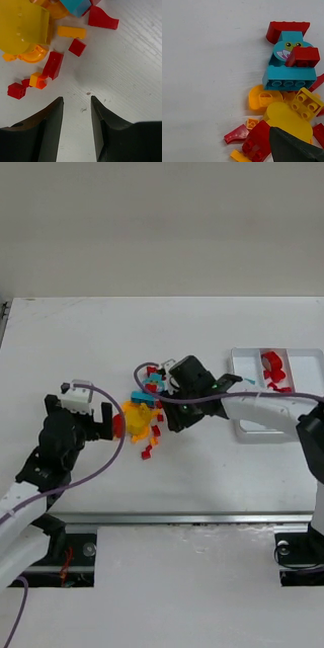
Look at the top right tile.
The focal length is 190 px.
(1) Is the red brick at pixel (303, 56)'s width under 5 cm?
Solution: yes
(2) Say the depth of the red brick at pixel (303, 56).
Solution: Depth: 23.9 cm.
